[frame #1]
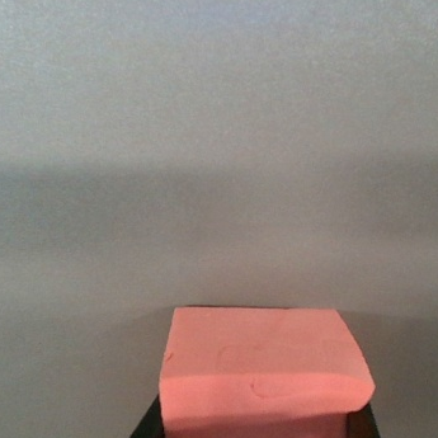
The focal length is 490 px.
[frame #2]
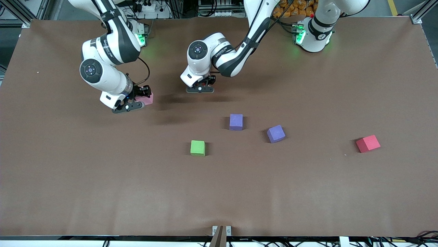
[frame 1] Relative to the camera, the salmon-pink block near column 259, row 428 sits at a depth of 5.5 inches.
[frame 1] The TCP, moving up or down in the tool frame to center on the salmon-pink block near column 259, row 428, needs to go 0.5 inches up.
